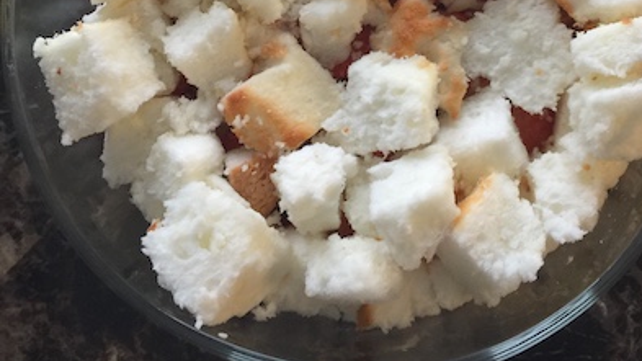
If I drew a straight line from the point at (471, 185) to the white cake cube at (214, 252), how long would it be? Tell me briefly. -> Just about 81 mm.
Give me the range from the camera to the cubed angel food cake at (358, 31). Tell me briefly. -> 516 mm from the camera.
At what distance from the camera does the white cake cube at (214, 252) appear? Tell me briefly. -> Roughly 488 mm.
So how far away from us is the point at (517, 170) in this picture? Tell me briefly. -> Looks like 508 mm.
Report the depth value at the point at (371, 80). Tell me briefly. -> 502 mm or so.
